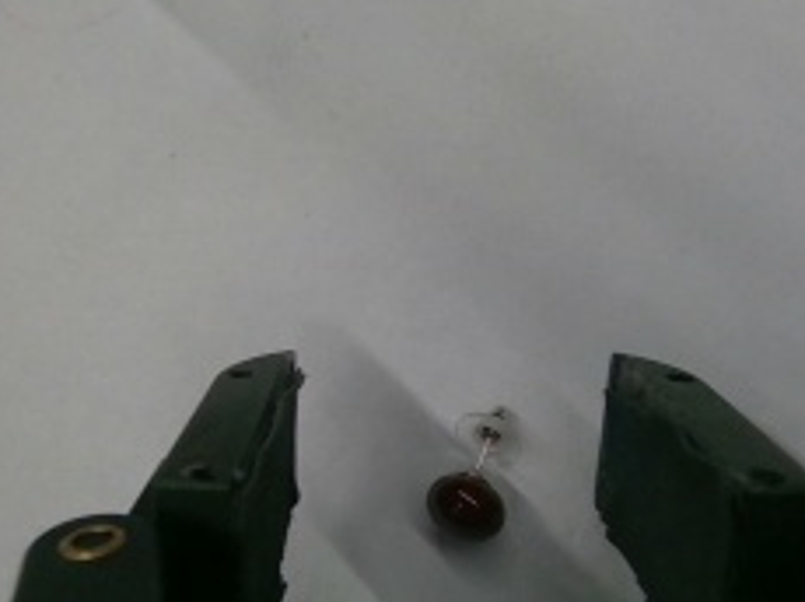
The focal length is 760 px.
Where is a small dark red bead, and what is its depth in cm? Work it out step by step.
Location: (463, 502)
Opposite edges: (428, 505), (502, 505)
Span in the image = 502 - 428 = 74 px
Actual span ≈ 1.0 cm
Distance from the camera = focal length · actual span / span in the image = 760 · 1.0 / 74 = 10.3 cm
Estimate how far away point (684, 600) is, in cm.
7.4
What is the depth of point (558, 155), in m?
0.13
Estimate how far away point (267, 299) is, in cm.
12.9
